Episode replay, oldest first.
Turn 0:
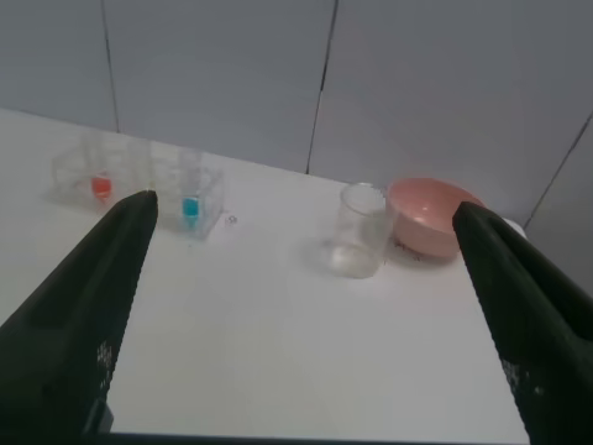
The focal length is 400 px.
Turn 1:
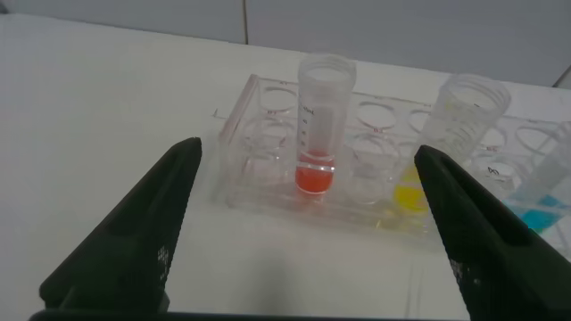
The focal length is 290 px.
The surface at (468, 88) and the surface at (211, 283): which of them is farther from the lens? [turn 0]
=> the surface at (468, 88)
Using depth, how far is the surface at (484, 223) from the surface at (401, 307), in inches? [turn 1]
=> 5.5 inches
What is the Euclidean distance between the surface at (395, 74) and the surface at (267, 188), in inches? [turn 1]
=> 9.5 inches
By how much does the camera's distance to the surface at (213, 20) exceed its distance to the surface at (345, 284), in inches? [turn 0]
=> 4.2 inches
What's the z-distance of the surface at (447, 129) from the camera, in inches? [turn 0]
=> 26.0 inches
